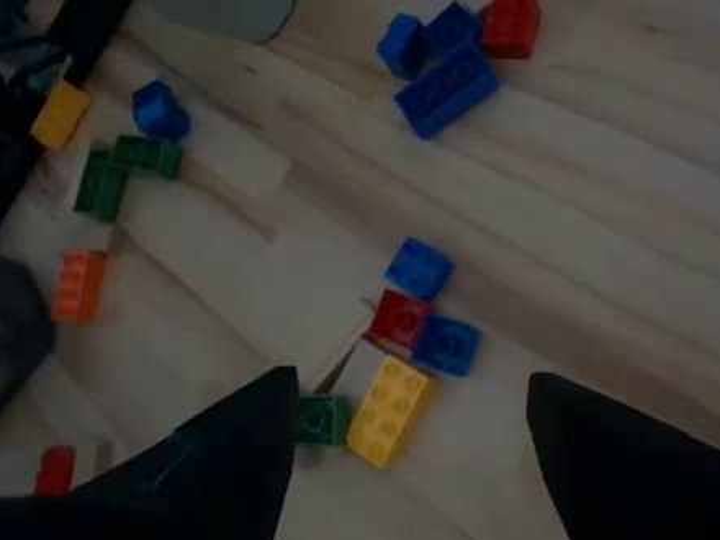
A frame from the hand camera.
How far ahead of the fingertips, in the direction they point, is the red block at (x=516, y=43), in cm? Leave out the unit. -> 29.0
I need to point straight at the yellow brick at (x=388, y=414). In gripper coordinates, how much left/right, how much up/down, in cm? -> 0.1 to the right and 13.0 down
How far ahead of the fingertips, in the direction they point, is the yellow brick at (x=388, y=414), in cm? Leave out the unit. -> 18.9
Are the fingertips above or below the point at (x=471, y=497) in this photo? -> Above
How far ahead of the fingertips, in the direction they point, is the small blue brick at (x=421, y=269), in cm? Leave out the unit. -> 23.1
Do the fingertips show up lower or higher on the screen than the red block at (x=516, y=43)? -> Lower
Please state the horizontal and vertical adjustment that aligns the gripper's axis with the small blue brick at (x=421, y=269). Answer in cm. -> 2.3 to the right and 4.8 down
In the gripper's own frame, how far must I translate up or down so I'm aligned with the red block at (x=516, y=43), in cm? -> 9.0 up
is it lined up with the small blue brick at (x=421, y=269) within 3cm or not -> Nope
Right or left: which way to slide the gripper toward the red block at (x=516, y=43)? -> right
